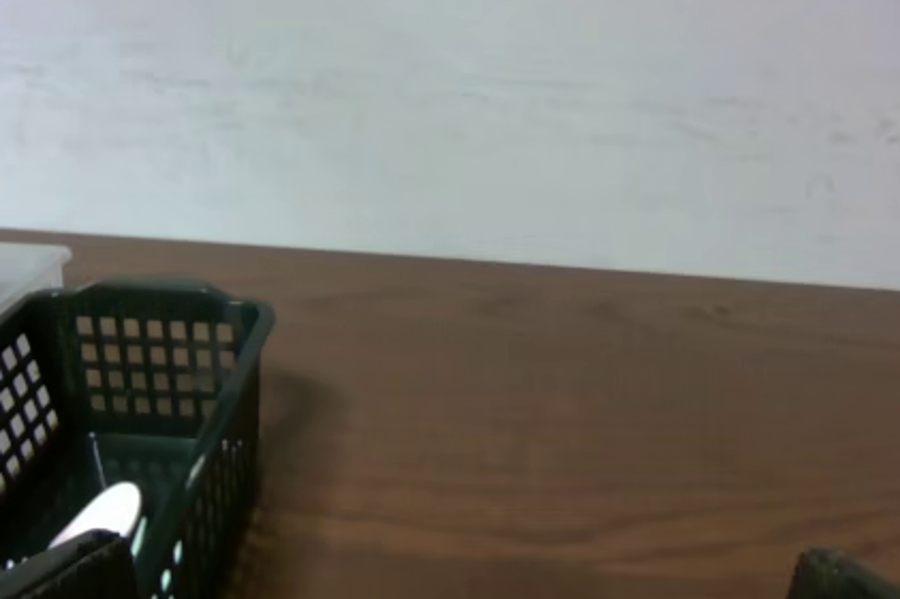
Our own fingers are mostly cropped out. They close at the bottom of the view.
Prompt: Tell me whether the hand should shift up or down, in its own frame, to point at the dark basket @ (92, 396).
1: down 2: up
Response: 1

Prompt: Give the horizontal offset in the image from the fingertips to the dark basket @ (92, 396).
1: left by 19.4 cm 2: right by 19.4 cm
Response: 1

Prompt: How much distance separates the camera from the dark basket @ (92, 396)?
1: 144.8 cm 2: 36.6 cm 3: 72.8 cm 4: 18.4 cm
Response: 2

